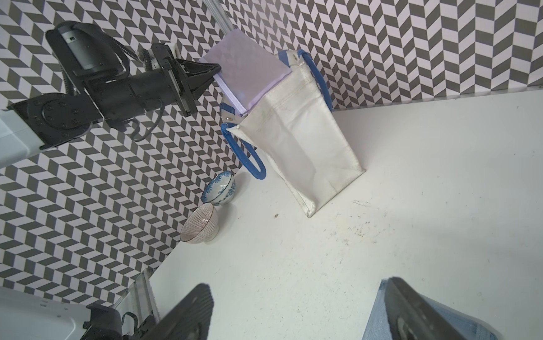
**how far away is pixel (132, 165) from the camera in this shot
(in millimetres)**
635 millimetres

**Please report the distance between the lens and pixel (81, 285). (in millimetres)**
608 millimetres

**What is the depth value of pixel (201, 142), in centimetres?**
74.5 centimetres

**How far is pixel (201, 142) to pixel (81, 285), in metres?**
0.497 metres

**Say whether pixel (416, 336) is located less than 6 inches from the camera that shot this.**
Yes

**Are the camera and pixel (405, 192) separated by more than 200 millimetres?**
Yes

